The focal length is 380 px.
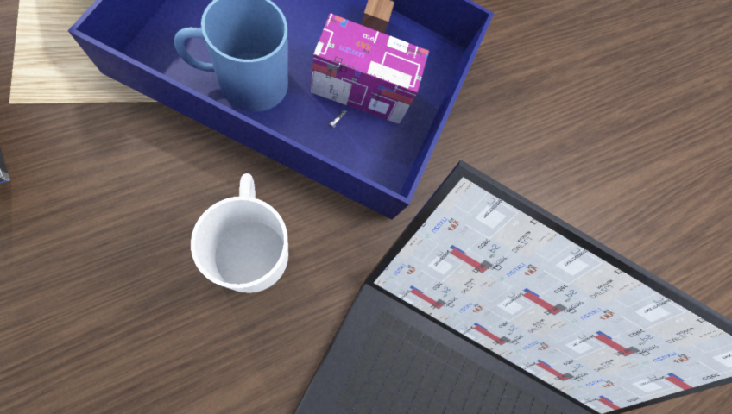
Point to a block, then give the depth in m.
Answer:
[377, 15], 0.520 m

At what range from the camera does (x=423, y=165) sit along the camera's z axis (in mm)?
433

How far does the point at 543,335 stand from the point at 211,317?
1.173ft

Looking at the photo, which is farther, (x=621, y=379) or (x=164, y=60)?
(x=164, y=60)

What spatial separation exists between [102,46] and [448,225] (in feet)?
1.310

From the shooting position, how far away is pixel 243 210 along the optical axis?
0.395 metres

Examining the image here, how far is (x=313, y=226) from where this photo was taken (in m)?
0.468

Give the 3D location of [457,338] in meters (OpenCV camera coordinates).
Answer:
(0.108, 0.157, 0.454)

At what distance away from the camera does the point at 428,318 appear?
45.2 cm

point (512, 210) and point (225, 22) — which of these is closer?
point (512, 210)

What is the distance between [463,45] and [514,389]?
475 millimetres

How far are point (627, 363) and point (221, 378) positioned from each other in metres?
0.420

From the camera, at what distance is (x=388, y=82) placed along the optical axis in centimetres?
44.3

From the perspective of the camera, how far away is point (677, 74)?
0.653 m

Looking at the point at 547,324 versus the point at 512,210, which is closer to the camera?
the point at 512,210

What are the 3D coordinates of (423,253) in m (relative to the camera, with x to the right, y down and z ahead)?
(0.058, 0.047, 0.386)

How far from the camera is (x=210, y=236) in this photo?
39.5 cm

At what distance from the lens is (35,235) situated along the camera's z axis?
41.0cm

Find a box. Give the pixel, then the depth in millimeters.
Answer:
(366, 69), 441 millimeters

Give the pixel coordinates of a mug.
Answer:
(243, 40)
